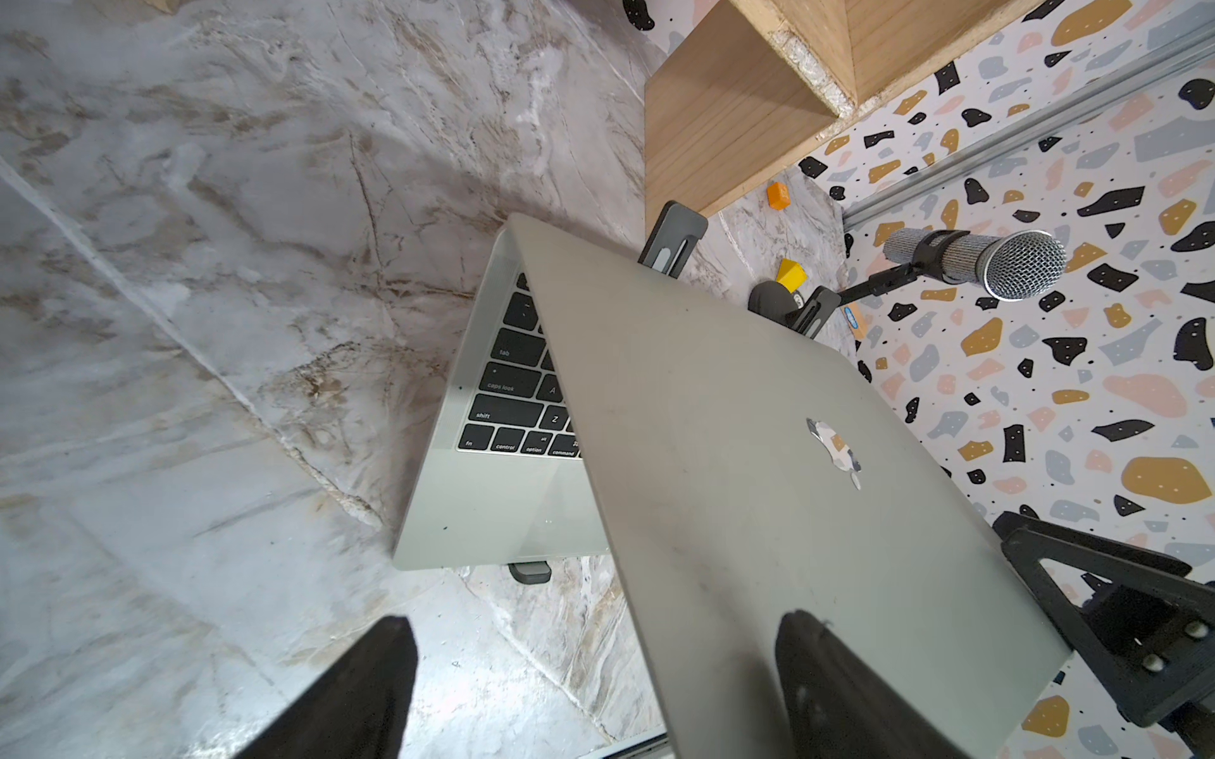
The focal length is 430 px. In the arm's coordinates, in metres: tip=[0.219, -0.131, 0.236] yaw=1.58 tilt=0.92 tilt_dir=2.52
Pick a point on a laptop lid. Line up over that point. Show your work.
Laptop lid: at (731, 422)
Spot straight below the gripper: (600, 636)
Error right in the picture ≈ 0.082 m
Error up in the picture ≈ 0.056 m
Picture right, in the arm's axes = (cos(yaw), sin(yaw)) = (cos(1.58), sin(1.58)) = (-0.009, 1.000)
Picture up, in the arm's axes = (-sin(yaw), cos(yaw)) = (-1.000, -0.009)
Move = error right × picture right + error up × picture up = 0.082 × (-0.009, 1.000) + 0.056 × (-1.000, -0.009) = (-0.057, 0.081) m
New position = tip + move = (0.219, -0.131) + (-0.057, 0.081) = (0.162, -0.050) m
Distance to move = √((-0.057)² + 0.081²) = 0.099 m
Lined up before moving (within 0.02 m)? 0.099 ≥ 0.02, so no
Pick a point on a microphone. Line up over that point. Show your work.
Microphone: at (1014, 264)
Spot straight below the gripper: (600, 636)
Error right in the picture ≈ 0.385 m
Error up in the picture ≈ 0.197 m
Picture right, in the arm's axes = (cos(yaw), sin(yaw)) = (cos(1.58), sin(1.58)) = (-0.009, 1.000)
Picture up, in the arm's axes = (-sin(yaw), cos(yaw)) = (-1.000, -0.009)
Move = error right × picture right + error up × picture up = 0.385 × (-0.009, 1.000) + 0.197 × (-1.000, -0.009) = (-0.200, 0.383) m
New position = tip + move = (0.219, -0.131) + (-0.200, 0.383) = (0.019, 0.252) m
Distance to move = √((-0.200)² + 0.383²) = 0.432 m
Lined up before moving (within 0.02 m)? 0.432 ≥ 0.02, so no
